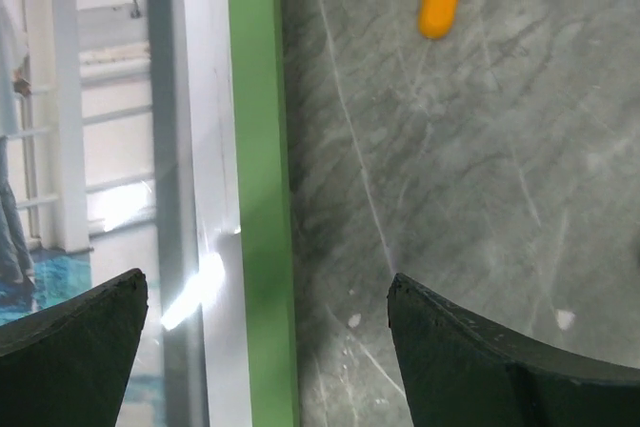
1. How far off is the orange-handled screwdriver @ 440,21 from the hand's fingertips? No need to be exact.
151 mm
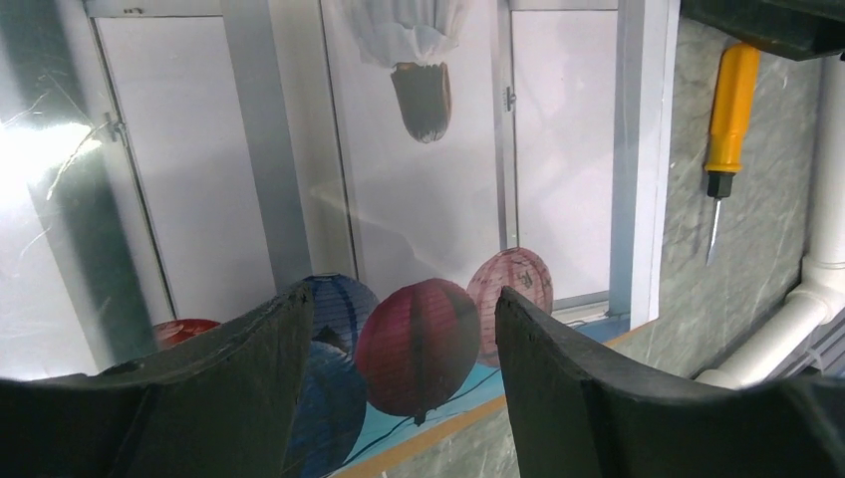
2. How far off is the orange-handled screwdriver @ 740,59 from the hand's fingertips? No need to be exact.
246 mm
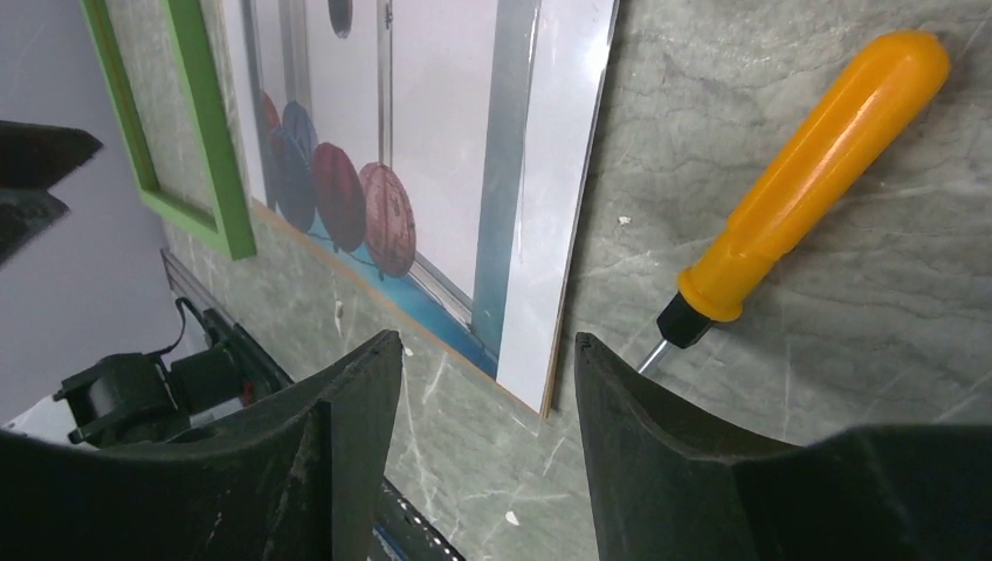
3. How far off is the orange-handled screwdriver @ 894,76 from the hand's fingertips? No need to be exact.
112 mm
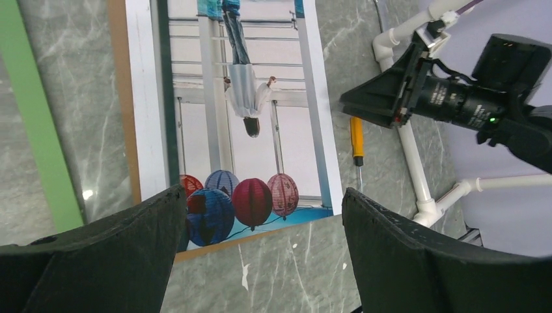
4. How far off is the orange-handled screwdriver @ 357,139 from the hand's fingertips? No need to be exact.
376 mm
